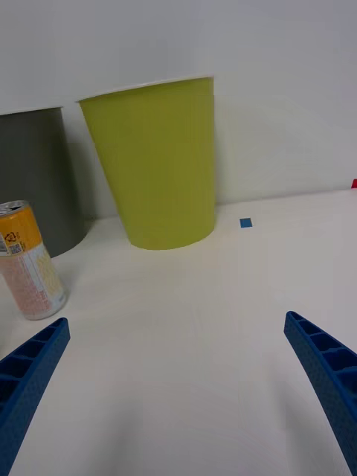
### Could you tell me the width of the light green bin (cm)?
Looks like 16.5 cm.

